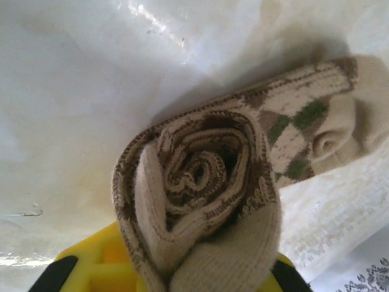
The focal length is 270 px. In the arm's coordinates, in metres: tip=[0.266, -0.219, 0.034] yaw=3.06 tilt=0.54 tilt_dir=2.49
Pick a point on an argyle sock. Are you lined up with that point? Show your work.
Argyle sock: at (204, 176)
Where the gripper would land: (147, 182)
Gap right in the picture ≈ 0.012 m
Gap up in the picture ≈ 0.021 m
Picture right, in the arm's axes = (cos(yaw), sin(yaw)) = (cos(3.06), sin(3.06)) = (-0.997, 0.082)
Picture up, in the arm's axes = (-sin(yaw), cos(yaw)) = (-0.082, -0.997)
Move = gap right × picture right + gap up × picture up = 0.012 × (-0.997, 0.082) + 0.021 × (-0.082, -0.997) = (-0.014, -0.020) m
Goal = tip + move = (0.266, -0.219) + (-0.014, -0.020) = (0.252, -0.239) m
Length of the move = √((-0.014)² + (-0.020)²) = 0.024 m
Lined up (within 0.02 m)? 0.024 ≥ 0.02, so no
